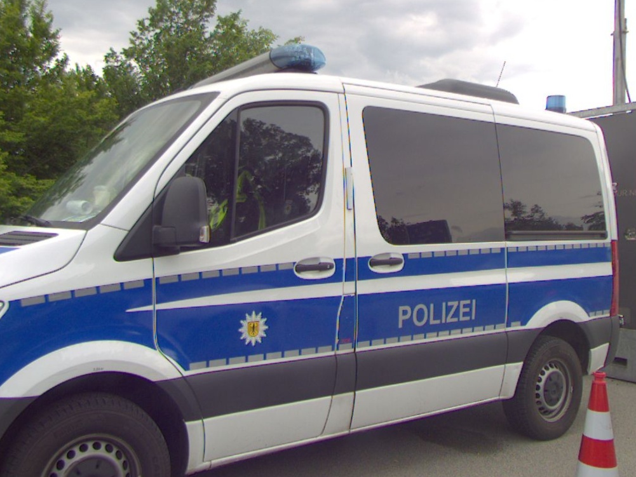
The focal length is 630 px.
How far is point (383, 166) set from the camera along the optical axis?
11.6 ft

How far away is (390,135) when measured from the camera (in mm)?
3590

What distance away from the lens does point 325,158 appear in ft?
11.1

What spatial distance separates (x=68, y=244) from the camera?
2646 mm

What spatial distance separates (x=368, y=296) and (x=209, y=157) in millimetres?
1906

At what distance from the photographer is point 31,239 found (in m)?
2.60

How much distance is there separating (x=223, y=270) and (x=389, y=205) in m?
1.07

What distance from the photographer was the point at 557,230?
4518 millimetres

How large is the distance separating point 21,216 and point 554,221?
3434 millimetres

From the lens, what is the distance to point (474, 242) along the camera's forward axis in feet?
13.1

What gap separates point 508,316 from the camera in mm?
4005

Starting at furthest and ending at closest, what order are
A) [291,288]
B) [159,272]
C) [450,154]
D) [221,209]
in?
[450,154] → [221,209] → [291,288] → [159,272]

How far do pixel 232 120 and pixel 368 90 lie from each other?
130cm

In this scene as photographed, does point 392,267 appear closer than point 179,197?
Yes

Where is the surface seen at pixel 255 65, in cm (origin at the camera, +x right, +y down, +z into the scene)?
(-36, -94, 348)

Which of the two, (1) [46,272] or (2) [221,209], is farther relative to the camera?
(2) [221,209]

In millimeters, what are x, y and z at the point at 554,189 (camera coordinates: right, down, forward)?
(1684, -338, 4518)

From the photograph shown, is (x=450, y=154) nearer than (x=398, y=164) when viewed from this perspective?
No

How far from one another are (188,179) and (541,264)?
2.66 metres

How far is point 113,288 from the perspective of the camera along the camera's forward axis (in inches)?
106

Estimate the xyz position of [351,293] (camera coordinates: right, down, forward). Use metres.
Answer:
(0.18, 0.29, 3.45)

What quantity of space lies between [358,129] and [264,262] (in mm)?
935

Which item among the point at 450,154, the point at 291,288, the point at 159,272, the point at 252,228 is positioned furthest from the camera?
the point at 450,154
